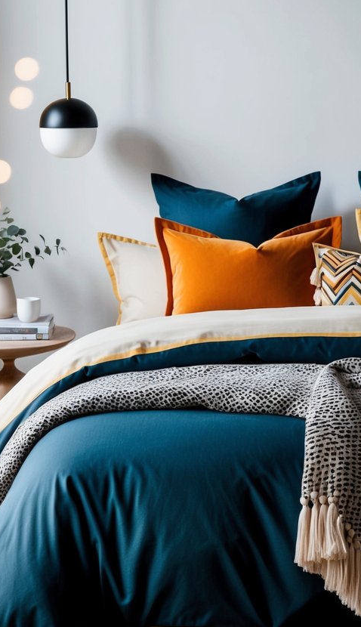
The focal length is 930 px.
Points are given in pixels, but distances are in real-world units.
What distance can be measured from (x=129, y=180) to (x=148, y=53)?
1.61ft

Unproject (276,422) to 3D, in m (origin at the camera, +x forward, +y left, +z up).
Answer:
(1.98, -0.20, -0.23)

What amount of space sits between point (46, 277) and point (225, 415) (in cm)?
177

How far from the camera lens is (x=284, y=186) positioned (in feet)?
11.3

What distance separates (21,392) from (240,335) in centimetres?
57

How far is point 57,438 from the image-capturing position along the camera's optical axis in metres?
2.04

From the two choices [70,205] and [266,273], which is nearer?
[266,273]

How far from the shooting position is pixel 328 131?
352cm

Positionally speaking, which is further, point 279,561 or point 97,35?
point 97,35

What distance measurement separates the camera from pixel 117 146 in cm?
358

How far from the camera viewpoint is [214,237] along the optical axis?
3.29 m

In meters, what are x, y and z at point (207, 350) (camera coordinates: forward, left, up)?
(2.35, -0.07, -0.09)

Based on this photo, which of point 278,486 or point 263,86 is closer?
point 278,486

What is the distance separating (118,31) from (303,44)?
71cm

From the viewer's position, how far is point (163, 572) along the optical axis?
188 cm

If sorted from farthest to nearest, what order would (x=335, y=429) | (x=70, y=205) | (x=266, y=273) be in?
(x=70, y=205)
(x=266, y=273)
(x=335, y=429)

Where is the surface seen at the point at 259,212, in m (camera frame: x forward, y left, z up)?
(3.33, -0.28, 0.36)

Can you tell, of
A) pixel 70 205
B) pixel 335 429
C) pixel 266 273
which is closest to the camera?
pixel 335 429

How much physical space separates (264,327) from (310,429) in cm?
55

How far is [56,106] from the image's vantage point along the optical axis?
3280 mm

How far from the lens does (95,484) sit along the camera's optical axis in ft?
6.33

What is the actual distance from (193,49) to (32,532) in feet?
7.16

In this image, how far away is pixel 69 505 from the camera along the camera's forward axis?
193 centimetres
